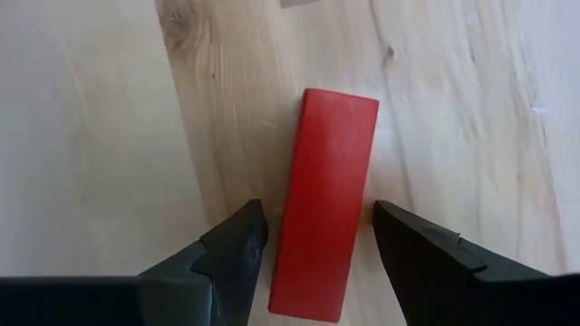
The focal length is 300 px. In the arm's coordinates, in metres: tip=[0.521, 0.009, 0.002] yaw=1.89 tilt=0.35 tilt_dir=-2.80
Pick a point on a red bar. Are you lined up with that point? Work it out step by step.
Red bar: at (326, 199)
Going straight down, the gripper lands at: (322, 215)
Offset right in the image: about -0.001 m
Offset up in the image: about 0.008 m
Image right, in the arm's axes = (cos(yaw), sin(yaw)) = (cos(1.89), sin(1.89)) = (-0.314, 0.949)
Image up, in the arm's axes = (-sin(yaw), cos(yaw)) = (-0.949, -0.314)
Move = offset right * image right + offset up * image up = -0.001 * (-0.314, 0.949) + 0.008 * (-0.949, -0.314) = (-0.007, -0.003) m
New position = tip + move = (0.521, 0.009) + (-0.007, -0.003) = (0.514, 0.006) m
Length of the move = sqrt((-0.007)^2 + (-0.003)^2) = 0.008 m
Lined up (within 0.02 m)? 0.008 < 0.02, so yes
